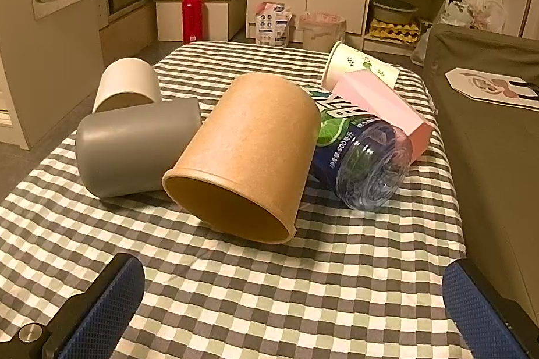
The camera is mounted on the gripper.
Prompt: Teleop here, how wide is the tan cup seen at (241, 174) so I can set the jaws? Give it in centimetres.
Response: Around 7.6 centimetres, I'd say.

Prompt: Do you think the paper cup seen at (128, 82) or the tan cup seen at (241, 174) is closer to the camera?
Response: The tan cup, it seems.

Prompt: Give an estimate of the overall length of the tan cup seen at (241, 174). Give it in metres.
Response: Maybe 0.112 metres.

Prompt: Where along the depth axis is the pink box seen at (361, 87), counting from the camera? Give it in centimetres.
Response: Its depth is about 34.1 centimetres.

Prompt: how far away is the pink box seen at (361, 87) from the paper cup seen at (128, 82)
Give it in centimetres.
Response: Just about 22.1 centimetres.

